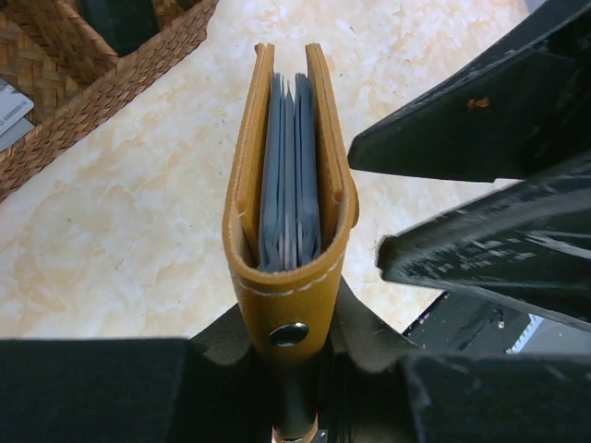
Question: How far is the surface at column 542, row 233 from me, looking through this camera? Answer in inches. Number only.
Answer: 3.8

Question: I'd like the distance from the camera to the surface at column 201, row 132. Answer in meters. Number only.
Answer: 0.332

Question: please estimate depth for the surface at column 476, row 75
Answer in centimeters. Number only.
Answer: 12.2

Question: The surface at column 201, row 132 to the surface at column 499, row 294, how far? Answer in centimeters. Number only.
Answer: 27.5

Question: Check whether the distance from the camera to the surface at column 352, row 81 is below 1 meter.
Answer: yes

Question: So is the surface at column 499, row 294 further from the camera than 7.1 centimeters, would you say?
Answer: yes

